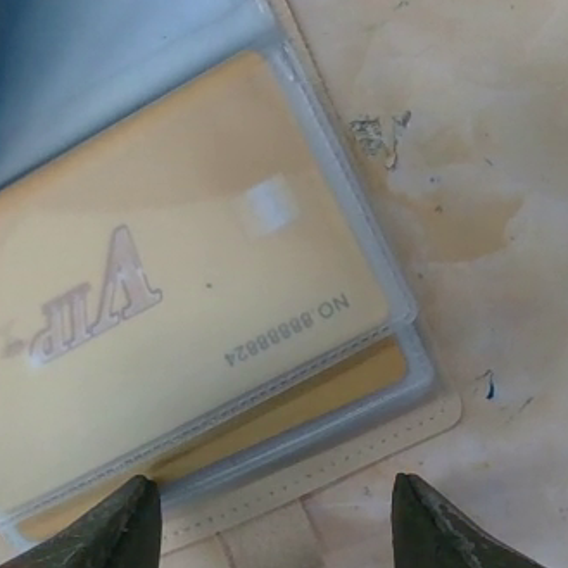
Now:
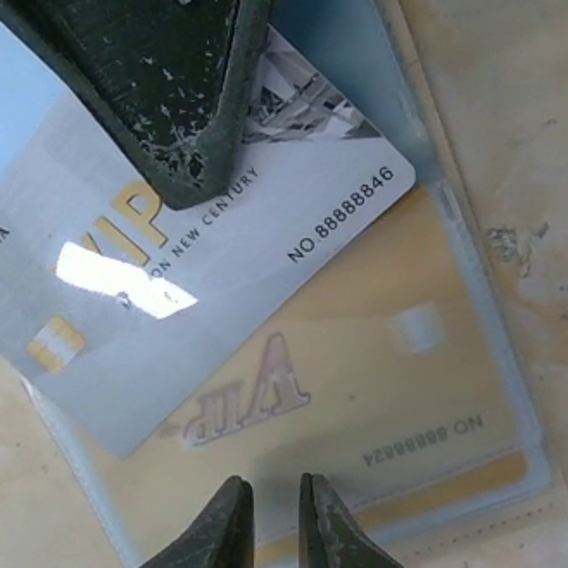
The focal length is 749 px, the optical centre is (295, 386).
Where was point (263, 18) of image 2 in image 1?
moved
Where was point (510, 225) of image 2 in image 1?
[372, 115]
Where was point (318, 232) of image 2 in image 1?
moved
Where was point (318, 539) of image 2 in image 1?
on the gripper
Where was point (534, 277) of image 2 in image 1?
[402, 169]
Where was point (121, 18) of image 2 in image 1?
moved
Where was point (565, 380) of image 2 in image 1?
[446, 278]
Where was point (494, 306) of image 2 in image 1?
[365, 203]
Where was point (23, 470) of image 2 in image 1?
out of view
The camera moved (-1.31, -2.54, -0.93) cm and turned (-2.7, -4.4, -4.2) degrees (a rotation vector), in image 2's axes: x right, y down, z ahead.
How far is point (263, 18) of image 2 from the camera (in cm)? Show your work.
In image 1: it moved, so can't triangulate
Depth ≈ 10.6 cm
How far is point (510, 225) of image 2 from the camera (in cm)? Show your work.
In image 1: (372, 115)
Lens distortion: small
Without the rotation = (372, 115) rotated by (2.7, 4.4, 4.2) degrees = (454, 80)
Parallax in y = 80 − 225 = -145 px
Pixels from centre = 80 − 386 = -306 px
Depth = (focal length × move down − pixels from centre × move ahead) / parallax = (749 × (-2.54) − (-306) × (-0.93)) / (-145) = (-1902.46 − 284.58) / (-145) = -2187.04 / (-145) = 15.1 cm
